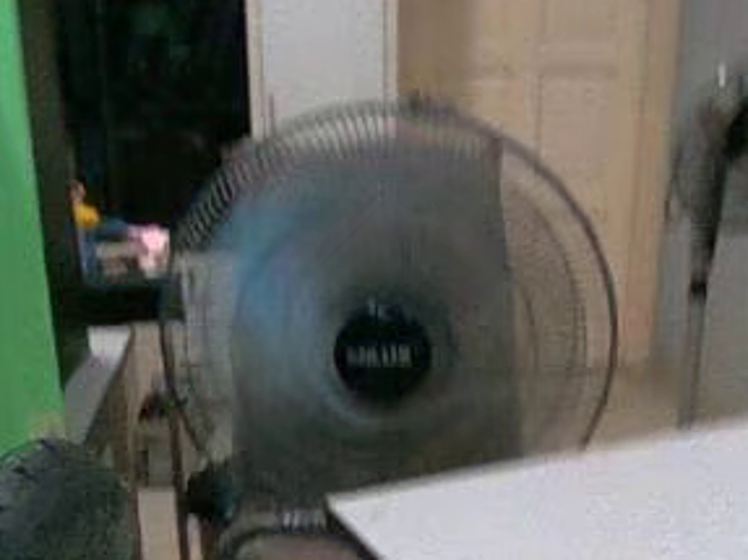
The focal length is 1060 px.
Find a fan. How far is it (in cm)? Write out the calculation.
Location: (379, 342)
Edge pixels: (165, 340), (595, 244)
Span in pixels = √((595 - 165)² + (340 - 244)²) = 441 px
Physical span ≈ 42.8 cm
Distance from the camera = focal length · physical span / span in pixels = 1060 · 42.8 / 441 = 102.9 cm
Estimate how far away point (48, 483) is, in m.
0.088
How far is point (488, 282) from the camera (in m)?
0.980
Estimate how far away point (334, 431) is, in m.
1.003
